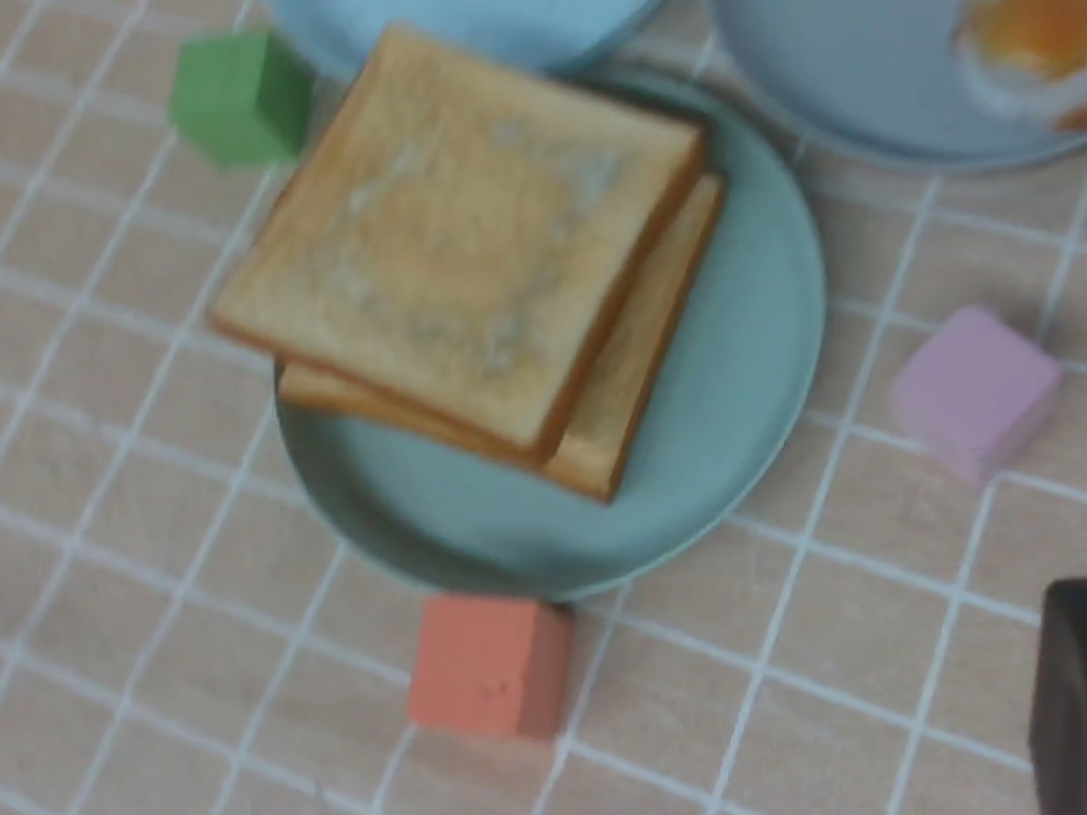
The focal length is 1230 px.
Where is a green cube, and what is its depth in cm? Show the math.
Location: (241, 86)
Edge pixels: (171, 103), (312, 93)
Apparent size = sqrt((312 - 171)^2 + (103 - 93)^2) = 141 px
True size: about 5.1 cm
Depth = focal length * true size / apparent size = 1230 * 5.1 / 141 = 44.5 cm
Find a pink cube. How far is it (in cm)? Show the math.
Location: (972, 391)
Edge pixels: (928, 449), (1023, 336)
Apparent size = sqrt((1023 - 928)^2 + (449 - 336)^2) = 148 px
True size: about 4.3 cm
Depth = focal length * true size / apparent size = 1230 * 4.3 / 148 = 35.7 cm
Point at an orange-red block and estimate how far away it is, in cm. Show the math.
Location: (495, 640)
Edge pixels: (418, 656), (565, 675)
Apparent size = sqrt((565 - 418)^2 + (675 - 656)^2) = 148 px
True size: about 4.4 cm
Depth = focal length * true size / apparent size = 1230 * 4.4 / 148 = 36.6 cm
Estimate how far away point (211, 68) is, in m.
0.45
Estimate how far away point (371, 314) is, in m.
0.37
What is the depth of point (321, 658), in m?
0.40
